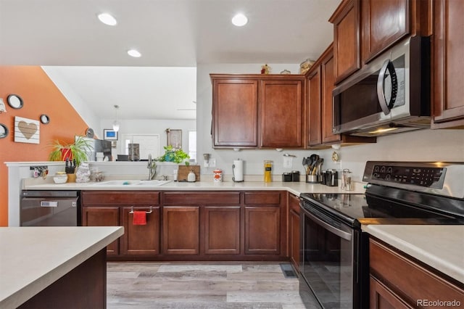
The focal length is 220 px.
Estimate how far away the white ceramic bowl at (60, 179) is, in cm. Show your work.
Opposite edges: (53, 179), (67, 178)
Physical span: about 18.2 cm
Apparent span = sqrt((67 - 53)^2 + (179 - 178)^2) = 14 px
Distance from the camera = focal length * physical span / apparent span = 220 * 18.2 / 14 = 286.0 cm
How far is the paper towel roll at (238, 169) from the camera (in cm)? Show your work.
Opposite edges: (238, 158), (238, 182)
Physical span: about 31.1 cm
Apparent span = 182 - 158 = 24 px
Distance from the camera = focal length * physical span / apparent span = 220 * 31.1 / 24 = 285.1 cm
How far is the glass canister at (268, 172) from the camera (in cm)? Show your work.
Opposite edges: (268, 160), (267, 182)
Physical span: about 30.3 cm
Apparent span = sqrt((268 - 267)^2 + (182 - 160)^2) = 22 px
Distance from the camera = focal length * physical span / apparent span = 220 * 30.3 / 22 = 303.0 cm
